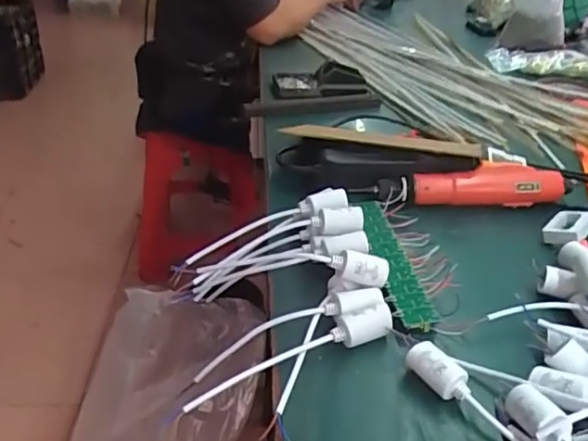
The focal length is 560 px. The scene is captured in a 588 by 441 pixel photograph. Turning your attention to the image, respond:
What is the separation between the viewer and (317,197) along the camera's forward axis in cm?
64.2

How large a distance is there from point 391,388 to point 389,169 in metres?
0.33

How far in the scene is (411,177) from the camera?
0.70 metres

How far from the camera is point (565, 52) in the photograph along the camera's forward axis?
3.850ft

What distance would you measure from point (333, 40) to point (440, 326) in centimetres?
141.4

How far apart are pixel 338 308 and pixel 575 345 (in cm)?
19.6

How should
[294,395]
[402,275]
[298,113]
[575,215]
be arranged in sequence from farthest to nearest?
[298,113] → [575,215] → [402,275] → [294,395]

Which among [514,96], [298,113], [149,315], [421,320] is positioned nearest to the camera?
[421,320]

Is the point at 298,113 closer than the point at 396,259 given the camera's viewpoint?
No

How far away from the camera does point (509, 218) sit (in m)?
0.70

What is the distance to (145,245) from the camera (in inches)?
73.34

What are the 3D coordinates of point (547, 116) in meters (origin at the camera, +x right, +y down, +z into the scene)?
(0.446, -0.183, 0.987)

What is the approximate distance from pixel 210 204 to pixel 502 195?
4.901ft

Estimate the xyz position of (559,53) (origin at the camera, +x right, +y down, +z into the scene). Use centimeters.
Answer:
(55.4, -34.9, 117.1)

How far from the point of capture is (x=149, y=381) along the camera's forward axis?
90.1 cm

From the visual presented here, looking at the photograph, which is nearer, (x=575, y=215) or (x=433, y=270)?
(x=433, y=270)

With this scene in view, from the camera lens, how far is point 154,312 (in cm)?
87.8

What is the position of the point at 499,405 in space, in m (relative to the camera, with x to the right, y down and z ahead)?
(0.167, 0.150, 0.455)

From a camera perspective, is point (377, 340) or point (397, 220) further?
point (397, 220)

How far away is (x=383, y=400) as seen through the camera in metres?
0.45

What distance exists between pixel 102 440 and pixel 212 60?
1.14 m

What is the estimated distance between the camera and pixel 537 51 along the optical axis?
4.037 ft

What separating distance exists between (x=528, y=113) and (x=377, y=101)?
10.78 inches
